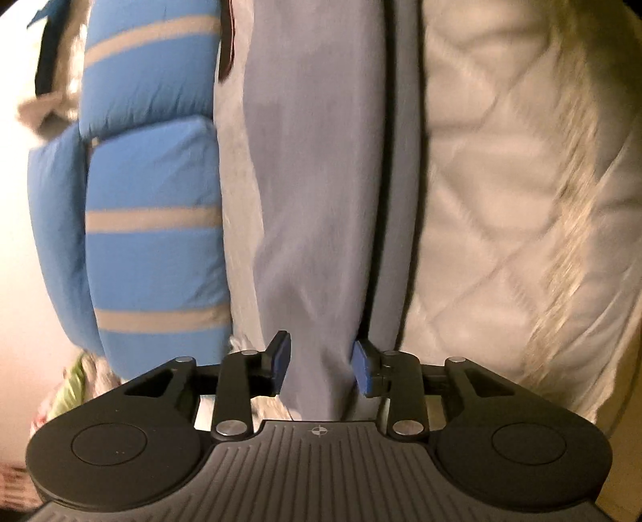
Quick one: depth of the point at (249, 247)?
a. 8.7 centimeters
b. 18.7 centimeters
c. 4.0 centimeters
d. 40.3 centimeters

d.

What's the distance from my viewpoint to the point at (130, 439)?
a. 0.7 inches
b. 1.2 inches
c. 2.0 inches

c.

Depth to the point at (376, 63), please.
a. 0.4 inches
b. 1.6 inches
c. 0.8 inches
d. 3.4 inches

d.

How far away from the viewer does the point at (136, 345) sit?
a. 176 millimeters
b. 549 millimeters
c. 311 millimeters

b.

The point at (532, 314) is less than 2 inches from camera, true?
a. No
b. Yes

a.

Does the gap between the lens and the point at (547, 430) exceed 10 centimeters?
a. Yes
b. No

b.

